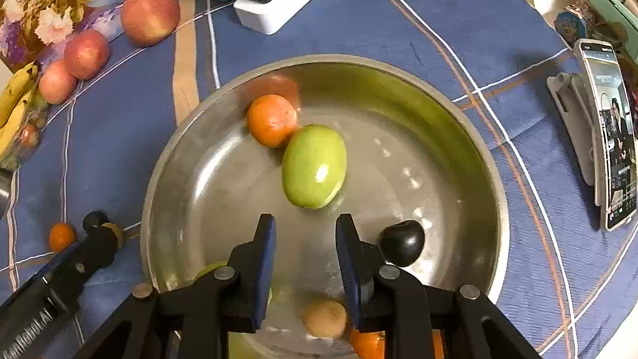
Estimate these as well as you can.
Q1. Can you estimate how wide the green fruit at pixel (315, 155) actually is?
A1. 3.7 cm

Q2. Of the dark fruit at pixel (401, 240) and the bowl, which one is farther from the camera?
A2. the bowl

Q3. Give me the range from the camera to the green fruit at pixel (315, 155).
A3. 15.2 cm

